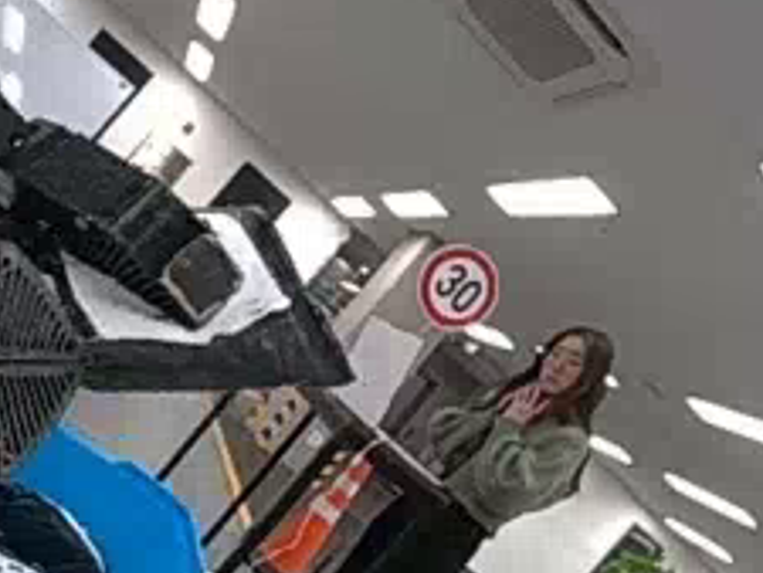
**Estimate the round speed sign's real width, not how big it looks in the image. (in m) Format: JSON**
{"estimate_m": 0.38}

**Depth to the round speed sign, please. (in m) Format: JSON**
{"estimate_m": 3.71}

